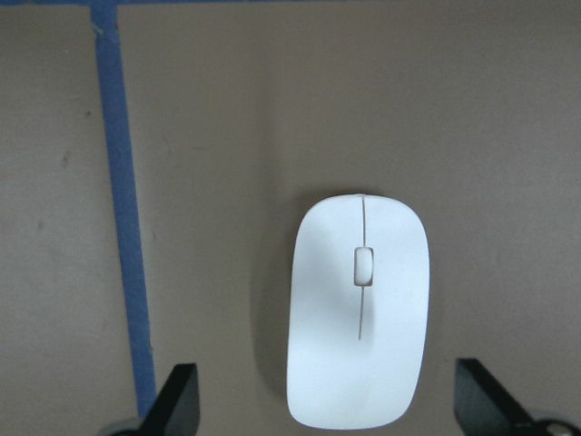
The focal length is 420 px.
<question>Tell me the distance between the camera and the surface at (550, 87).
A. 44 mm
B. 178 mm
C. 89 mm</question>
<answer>B.</answer>
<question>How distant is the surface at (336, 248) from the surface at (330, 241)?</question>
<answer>4 mm.</answer>
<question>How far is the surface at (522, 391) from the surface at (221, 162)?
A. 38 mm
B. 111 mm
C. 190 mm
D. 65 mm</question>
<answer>C.</answer>
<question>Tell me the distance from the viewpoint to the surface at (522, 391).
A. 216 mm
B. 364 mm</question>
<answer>A.</answer>
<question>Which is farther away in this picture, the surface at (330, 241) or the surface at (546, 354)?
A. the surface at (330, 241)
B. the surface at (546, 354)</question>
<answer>B.</answer>
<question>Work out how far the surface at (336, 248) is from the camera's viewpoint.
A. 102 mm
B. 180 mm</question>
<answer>B.</answer>
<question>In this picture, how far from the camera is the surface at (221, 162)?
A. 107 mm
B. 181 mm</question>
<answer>B.</answer>
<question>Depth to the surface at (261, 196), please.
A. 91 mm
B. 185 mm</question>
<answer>B.</answer>
